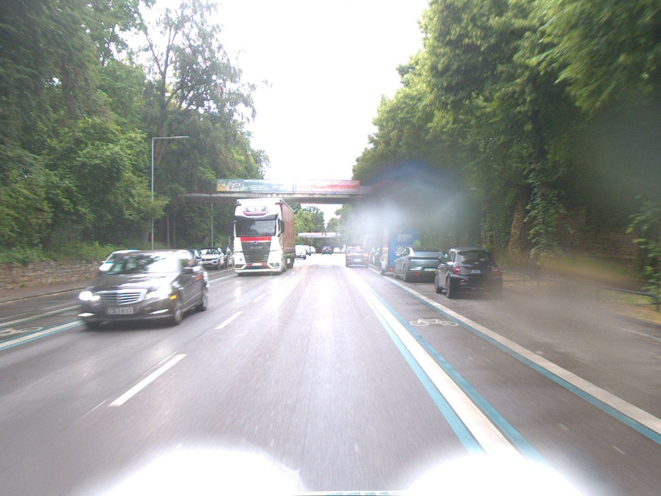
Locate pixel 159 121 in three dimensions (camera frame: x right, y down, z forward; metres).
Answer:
(-11.94, -8.42, 46.85)

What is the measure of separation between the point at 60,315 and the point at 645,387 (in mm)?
13304

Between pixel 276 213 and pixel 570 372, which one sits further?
pixel 276 213

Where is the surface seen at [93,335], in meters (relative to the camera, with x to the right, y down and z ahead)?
(-4.20, 1.47, 11.94)

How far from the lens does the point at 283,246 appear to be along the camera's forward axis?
127ft

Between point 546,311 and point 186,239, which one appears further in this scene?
point 186,239

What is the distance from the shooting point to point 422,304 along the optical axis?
18048mm

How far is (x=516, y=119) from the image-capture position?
873 inches

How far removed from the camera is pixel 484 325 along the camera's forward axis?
13222mm

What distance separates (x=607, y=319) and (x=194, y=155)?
37843 millimetres

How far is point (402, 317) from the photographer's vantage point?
14.6 metres

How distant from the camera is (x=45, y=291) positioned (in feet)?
78.6

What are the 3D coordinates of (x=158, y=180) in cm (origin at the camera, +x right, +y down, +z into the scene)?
(-1203, -446, 4682)

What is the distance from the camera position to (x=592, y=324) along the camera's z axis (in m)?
13.8

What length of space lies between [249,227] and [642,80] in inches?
943

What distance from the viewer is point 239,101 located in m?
50.7

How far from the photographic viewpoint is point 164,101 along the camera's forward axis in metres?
47.1

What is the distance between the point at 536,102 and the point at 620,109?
2687 mm

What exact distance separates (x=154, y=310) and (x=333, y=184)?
3902 cm

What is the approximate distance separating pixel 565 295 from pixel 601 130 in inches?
280

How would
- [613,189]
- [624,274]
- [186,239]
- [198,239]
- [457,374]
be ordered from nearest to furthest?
[457,374] → [624,274] → [613,189] → [186,239] → [198,239]

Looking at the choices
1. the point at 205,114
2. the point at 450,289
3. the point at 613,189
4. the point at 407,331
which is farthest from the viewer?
the point at 205,114
